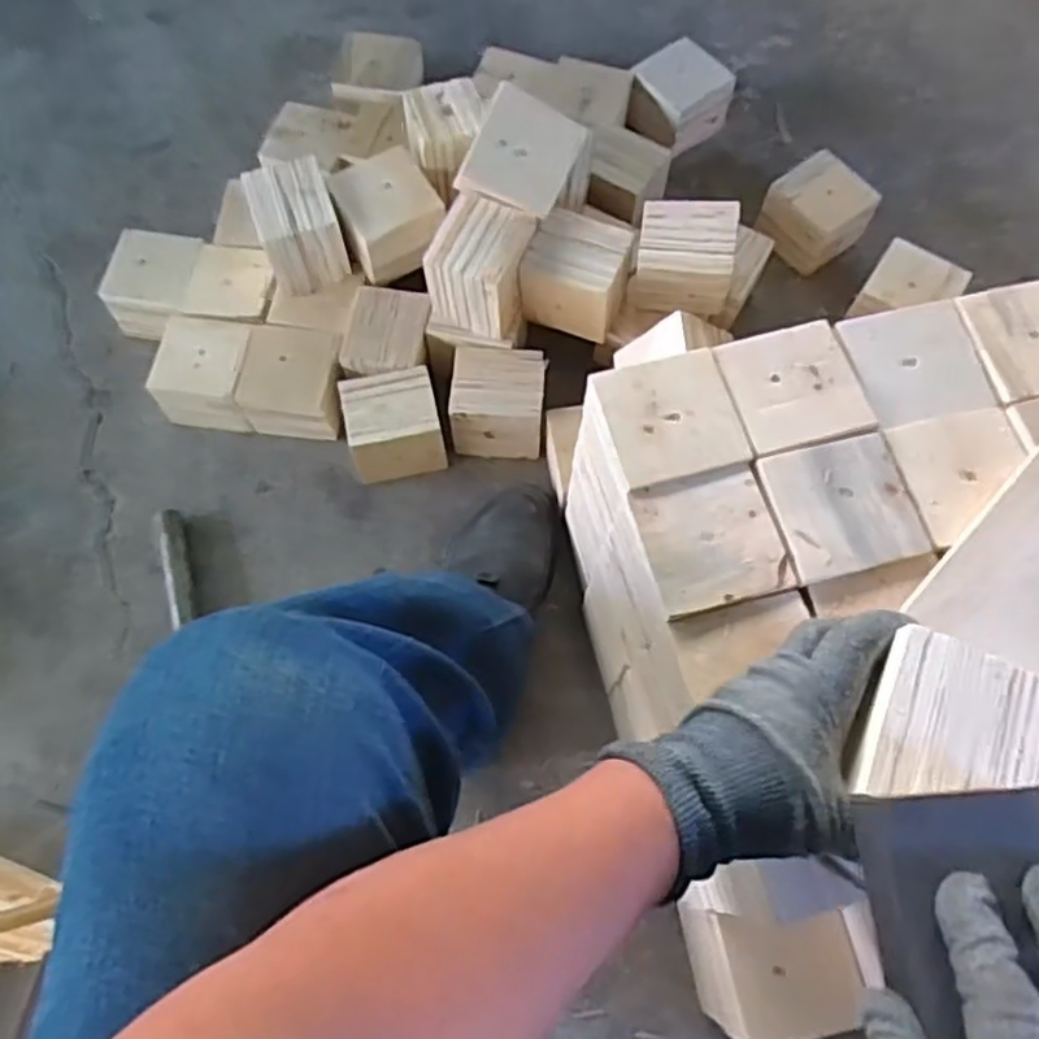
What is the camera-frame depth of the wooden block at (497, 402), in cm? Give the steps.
Edge pixels: (497, 348), (497, 459)
Physical size parallel to the image plane ≈ 11.6 cm
Apparent size = 459 - 348 = 111 px
Focal length ≈ 840 px
Depth = focal length × physical size / apparent size = 840 × 11.6 / 111 = 87.8 cm
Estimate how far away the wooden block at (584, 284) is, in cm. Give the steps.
Edge pixels: (593, 217), (558, 331)
Physical size parallel to the image plane ≈ 12.0 cm
Apparent size = √((593 - 558)² + (331 - 217)²) = 119 px
Depth = focal length × physical size / apparent size = 840 × 12.0 / 119 = 84.7 cm
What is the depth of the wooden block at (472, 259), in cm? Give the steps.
Edge pixels: (477, 193), (478, 338)
Physical size parallel to the image plane ≈ 14.5 cm
Apparent size = √((478 - 477)² + (338 - 193)²) = 145 px
Depth = focal length × physical size / apparent size = 840 × 14.5 / 145 = 84.0 cm
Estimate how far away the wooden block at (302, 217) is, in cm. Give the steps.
Edge pixels: (272, 161), (316, 293)
Physical size parallel to the image plane ≈ 14.4 cm
Apparent size = √((316 - 272)² + (293 - 161)²) = 139 px
Depth = focal length × physical size / apparent size = 840 × 14.4 / 139 = 87.0 cm
